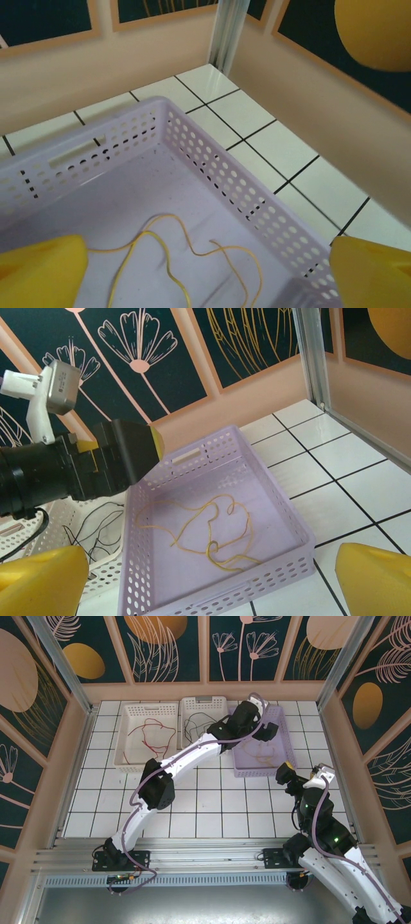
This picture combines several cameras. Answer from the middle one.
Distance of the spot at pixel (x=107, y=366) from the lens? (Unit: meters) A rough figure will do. 0.57 m
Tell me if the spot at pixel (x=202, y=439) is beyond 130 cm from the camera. no
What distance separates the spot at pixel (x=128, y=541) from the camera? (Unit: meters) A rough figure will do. 0.40 m
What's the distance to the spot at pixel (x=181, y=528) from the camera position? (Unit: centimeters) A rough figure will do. 48 cm
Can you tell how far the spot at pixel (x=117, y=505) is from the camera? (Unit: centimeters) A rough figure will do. 62 cm
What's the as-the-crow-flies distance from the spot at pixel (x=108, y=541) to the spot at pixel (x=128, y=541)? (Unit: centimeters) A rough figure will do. 16 cm
